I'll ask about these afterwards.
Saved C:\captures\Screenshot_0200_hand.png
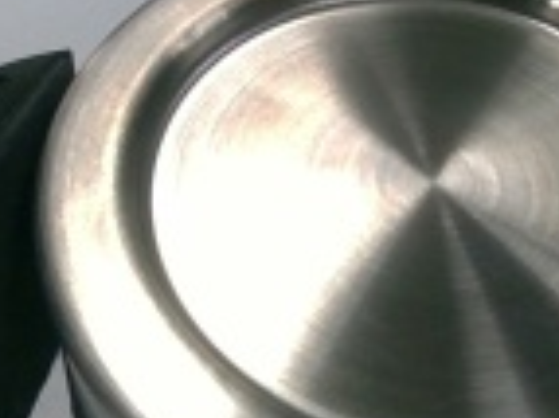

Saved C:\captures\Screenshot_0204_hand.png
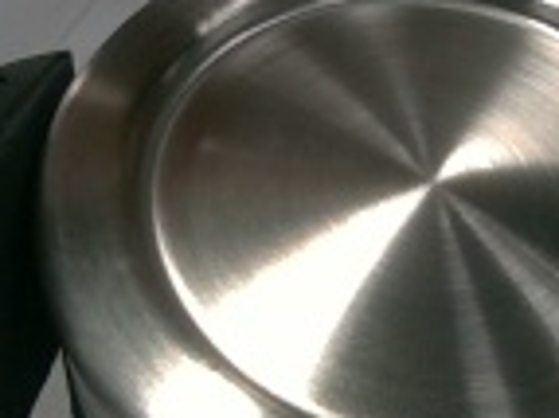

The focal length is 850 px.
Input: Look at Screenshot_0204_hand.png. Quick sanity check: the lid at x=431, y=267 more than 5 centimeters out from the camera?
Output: Yes.
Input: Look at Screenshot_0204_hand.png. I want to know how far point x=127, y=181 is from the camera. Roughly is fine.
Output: It's about 8 centimeters away.
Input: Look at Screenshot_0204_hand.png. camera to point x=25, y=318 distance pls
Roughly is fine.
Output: Approximately 9 centimeters.
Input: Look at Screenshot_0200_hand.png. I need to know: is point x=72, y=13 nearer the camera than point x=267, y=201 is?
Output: No.
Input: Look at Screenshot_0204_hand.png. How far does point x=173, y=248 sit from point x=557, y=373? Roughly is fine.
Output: They're about 4 centimeters apart.
